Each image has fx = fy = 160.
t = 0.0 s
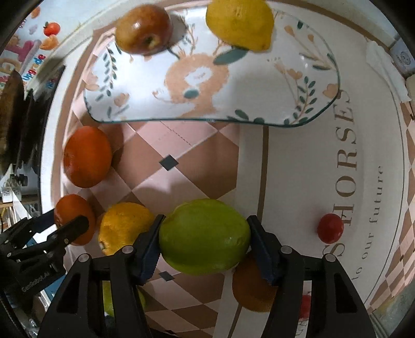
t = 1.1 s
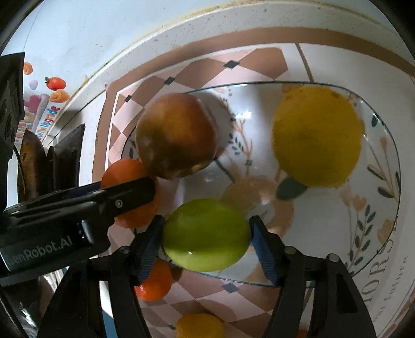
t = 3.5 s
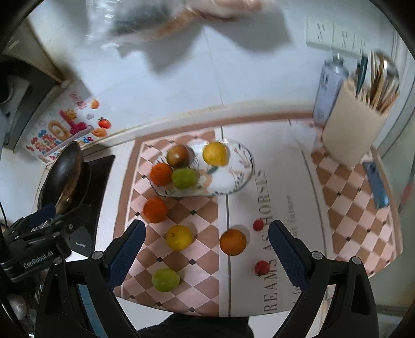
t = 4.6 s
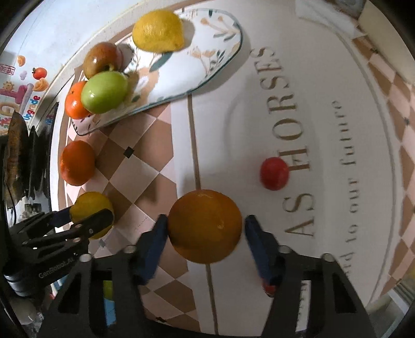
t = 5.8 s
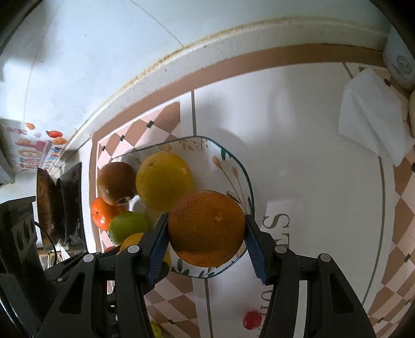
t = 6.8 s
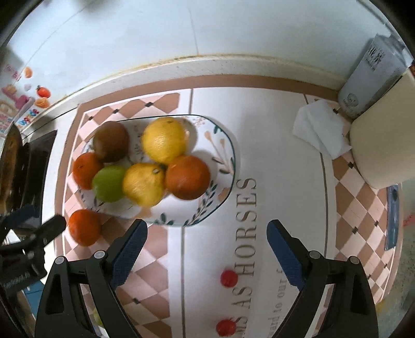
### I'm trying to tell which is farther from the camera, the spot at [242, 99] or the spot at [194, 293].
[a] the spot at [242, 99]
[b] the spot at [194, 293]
a

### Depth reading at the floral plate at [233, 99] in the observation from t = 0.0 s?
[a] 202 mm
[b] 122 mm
b

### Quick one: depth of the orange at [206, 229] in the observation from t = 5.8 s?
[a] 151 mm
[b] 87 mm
b

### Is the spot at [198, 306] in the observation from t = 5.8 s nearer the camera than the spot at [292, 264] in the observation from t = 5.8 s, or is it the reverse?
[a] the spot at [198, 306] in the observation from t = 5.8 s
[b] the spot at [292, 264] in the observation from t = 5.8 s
b

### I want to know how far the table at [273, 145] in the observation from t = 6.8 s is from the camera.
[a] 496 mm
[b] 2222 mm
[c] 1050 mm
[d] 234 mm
d

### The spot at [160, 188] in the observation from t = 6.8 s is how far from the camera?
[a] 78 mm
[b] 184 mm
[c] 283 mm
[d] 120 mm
b

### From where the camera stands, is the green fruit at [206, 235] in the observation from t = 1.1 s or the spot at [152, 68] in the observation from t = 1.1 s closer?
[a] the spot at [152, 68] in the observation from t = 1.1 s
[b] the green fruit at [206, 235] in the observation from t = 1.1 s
b

